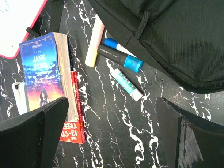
- Which direction, left or right, aligns the end effector with the red book at (72,132)? Tell me briefly.
- Hmm, left.
- Which direction, left or right, aligns the end effector with the Jane Eyre book at (41,74)? Tell me briefly.
- Hmm, left.
- Which direction, left or right, aligns the end effector with the glue stick at (127,84)? Tell me briefly.
- Hmm, right.
- What's the camera's distance to the red book at (72,132), in centimetres? Tell me briefly.
- I'd estimate 43.3 centimetres.
- With 11 centimetres more along my pointing direction, would I still be short of the Jane Eyre book at (41,74)? (yes/no)
- yes
- remaining end effector advance to the glue stick at (127,84), in centimetres? Tell me briefly.
- Around 12.9 centimetres to go.
